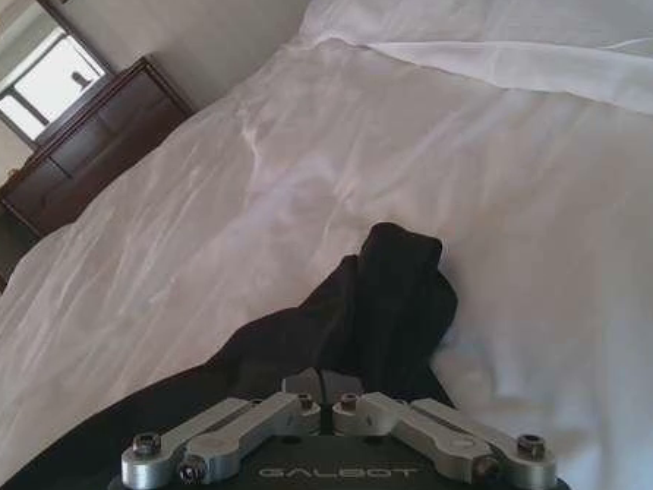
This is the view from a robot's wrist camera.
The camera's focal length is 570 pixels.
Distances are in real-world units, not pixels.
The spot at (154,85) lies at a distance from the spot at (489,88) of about 288.1 cm.
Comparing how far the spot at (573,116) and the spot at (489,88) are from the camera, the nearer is the spot at (573,116).
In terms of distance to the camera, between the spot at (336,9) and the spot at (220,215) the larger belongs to the spot at (336,9).
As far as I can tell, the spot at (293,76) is 102.9 cm from the camera.
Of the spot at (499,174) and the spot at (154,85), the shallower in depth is the spot at (499,174).
